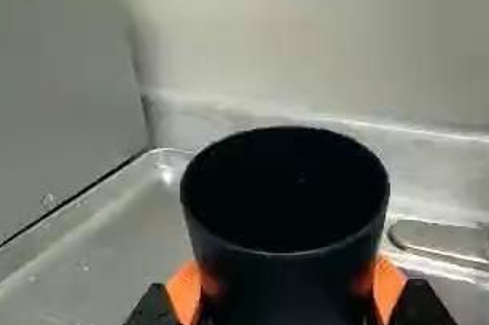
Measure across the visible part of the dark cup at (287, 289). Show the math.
Physical size ≈ 5.7 cm
Edge pixels: (202, 273), (363, 305)
Size in pixels = √((363 - 202)² + (305 - 273)²) = 164 px
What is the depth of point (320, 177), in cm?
18.3
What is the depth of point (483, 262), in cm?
37.8
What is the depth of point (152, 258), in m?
0.395
